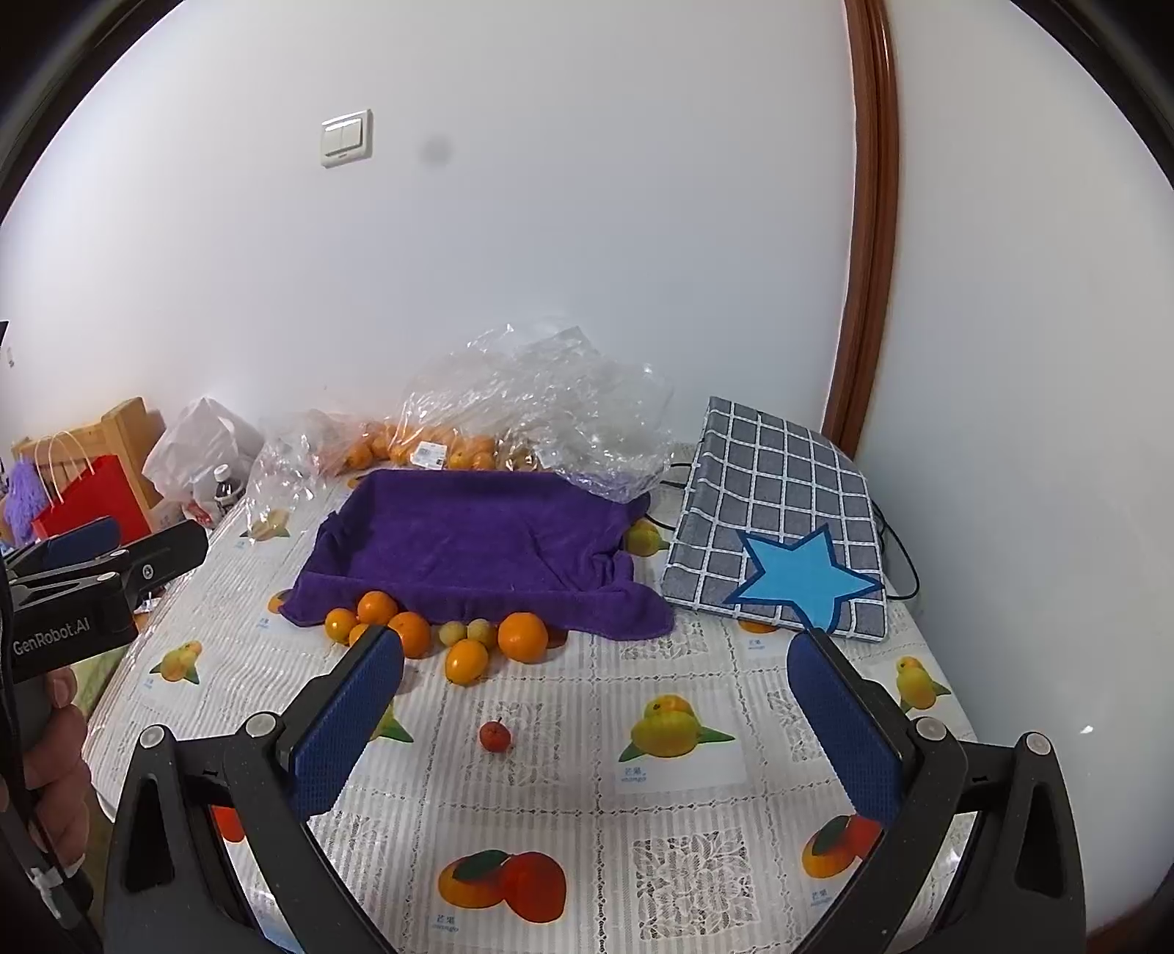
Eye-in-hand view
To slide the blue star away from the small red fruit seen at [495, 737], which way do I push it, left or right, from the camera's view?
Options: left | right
right
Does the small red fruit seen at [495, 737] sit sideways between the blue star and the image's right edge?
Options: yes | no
no
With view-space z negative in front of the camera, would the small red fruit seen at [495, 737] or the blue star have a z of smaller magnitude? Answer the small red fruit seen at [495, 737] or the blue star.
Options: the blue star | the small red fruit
the small red fruit
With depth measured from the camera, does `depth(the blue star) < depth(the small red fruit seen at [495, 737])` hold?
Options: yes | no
no
